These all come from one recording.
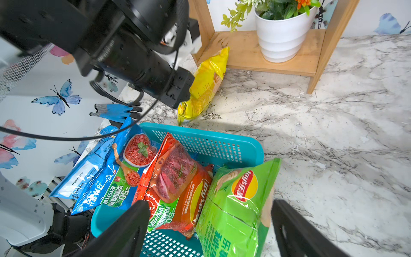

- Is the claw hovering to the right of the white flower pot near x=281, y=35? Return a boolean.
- false
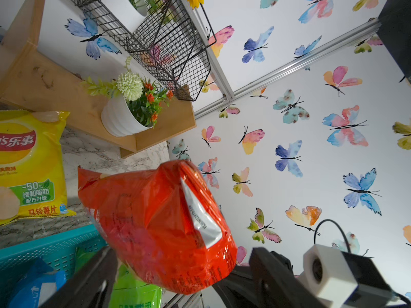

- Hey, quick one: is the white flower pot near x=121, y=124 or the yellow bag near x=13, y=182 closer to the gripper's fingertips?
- the yellow bag
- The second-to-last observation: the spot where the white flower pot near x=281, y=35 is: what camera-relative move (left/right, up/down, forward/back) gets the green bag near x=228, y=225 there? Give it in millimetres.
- right by 133 millimeters, up by 297 millimeters and forward by 130 millimeters
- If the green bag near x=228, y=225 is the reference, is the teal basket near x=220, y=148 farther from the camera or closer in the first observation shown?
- farther
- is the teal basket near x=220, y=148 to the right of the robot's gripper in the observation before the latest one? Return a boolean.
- true
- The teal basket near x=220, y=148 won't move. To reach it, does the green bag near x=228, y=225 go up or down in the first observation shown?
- up
